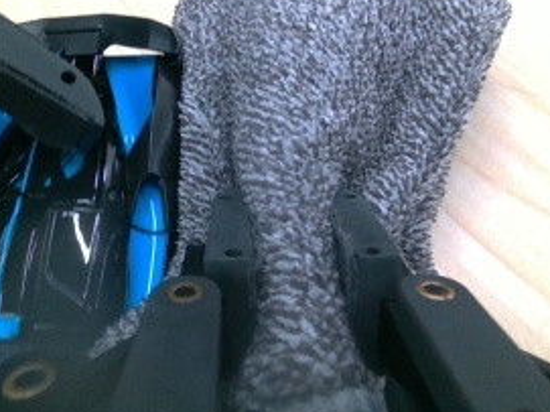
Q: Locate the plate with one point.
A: I can't see the plate here.
